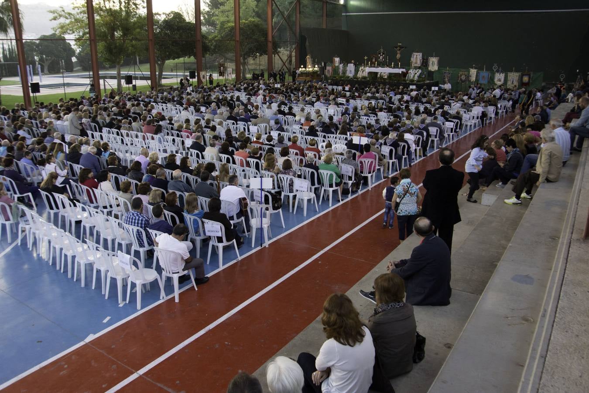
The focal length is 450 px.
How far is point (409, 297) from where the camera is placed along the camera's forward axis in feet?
15.3

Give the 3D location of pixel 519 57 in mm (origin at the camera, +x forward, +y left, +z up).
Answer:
(33094, -16480, 10150)

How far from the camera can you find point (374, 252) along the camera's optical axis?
709 cm

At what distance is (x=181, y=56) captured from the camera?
92.5 ft

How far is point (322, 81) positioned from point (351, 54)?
9581mm

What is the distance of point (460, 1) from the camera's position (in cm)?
3431

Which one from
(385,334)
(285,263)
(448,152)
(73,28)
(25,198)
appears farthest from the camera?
(73,28)

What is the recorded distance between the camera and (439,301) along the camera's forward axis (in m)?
4.60

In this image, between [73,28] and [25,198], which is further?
[73,28]

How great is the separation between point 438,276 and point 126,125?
10635 mm

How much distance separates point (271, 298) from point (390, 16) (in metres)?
36.4

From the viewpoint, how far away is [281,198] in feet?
28.0

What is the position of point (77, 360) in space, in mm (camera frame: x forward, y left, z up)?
(4520, 2168, -1644)

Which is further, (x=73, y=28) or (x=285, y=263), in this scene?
(x=73, y=28)

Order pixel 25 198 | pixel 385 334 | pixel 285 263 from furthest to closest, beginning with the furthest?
1. pixel 25 198
2. pixel 285 263
3. pixel 385 334

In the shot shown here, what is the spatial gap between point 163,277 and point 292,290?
5.51ft

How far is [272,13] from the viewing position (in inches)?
1375

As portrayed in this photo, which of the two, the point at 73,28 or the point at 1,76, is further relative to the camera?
the point at 73,28

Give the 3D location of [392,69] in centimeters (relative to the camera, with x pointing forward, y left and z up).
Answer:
(2975, -645, 838)

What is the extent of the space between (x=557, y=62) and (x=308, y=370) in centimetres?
3588

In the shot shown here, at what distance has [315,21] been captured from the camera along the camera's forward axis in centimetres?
3834

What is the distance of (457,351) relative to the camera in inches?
135

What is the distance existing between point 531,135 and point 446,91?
1776 cm
